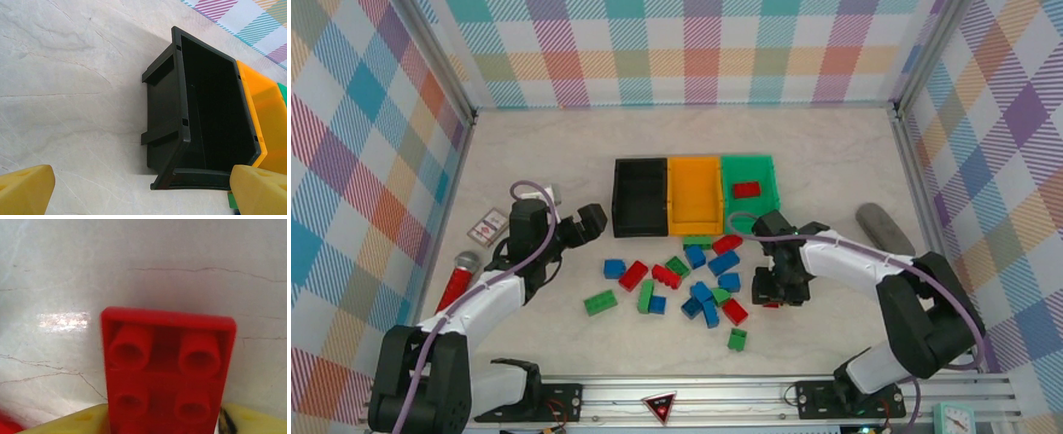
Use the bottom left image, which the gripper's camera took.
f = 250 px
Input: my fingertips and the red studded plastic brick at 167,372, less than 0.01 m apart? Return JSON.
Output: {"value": false}
